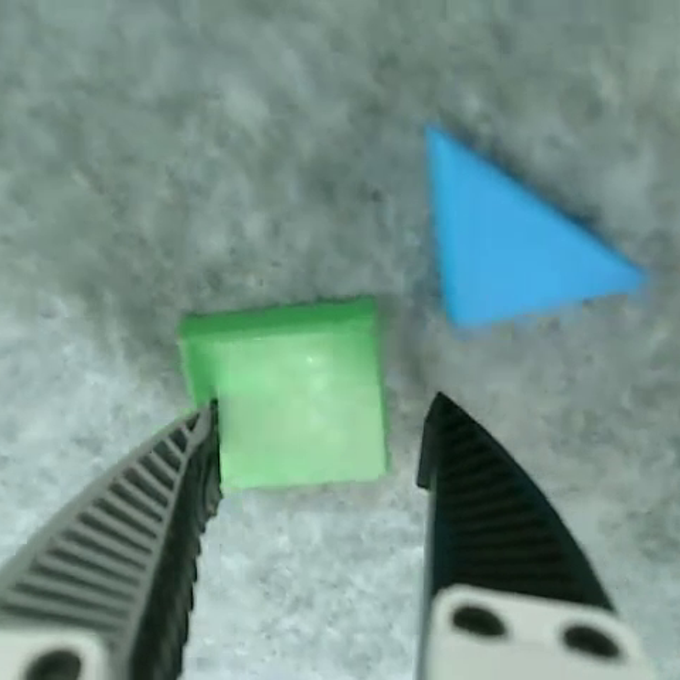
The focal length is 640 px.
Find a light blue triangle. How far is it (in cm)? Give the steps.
Position in the image: (507, 245)
Endpoints: (454, 323), (540, 198)
Size in the image = √((540 − 454)² + (323 − 198)²) = 152 px
Real size ≈ 2.4 cm
Depth = focal length × real size / size in the image = 640 × 2.4 / 152 = 10.1 cm
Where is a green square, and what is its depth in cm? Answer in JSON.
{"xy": [291, 395], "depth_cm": 11.3}
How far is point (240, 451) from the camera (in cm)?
11.8
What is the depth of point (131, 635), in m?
0.073
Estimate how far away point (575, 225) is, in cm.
10.7
